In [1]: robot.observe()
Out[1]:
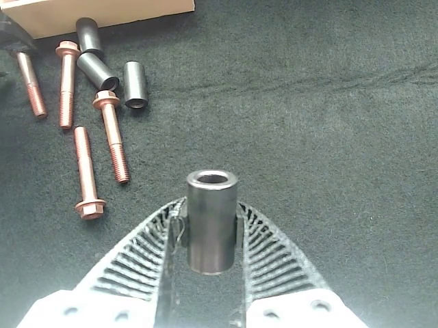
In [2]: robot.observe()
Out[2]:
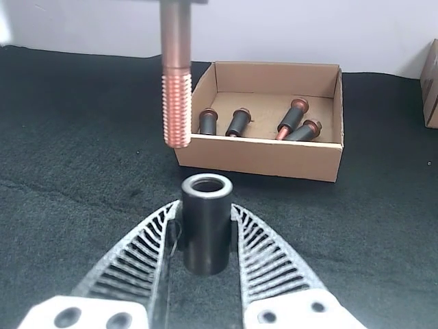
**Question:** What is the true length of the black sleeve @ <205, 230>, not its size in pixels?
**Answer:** 0.040 m

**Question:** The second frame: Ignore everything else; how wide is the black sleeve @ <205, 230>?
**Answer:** 0.019 m

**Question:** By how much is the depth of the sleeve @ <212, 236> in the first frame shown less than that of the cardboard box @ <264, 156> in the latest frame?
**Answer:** 0.163 m

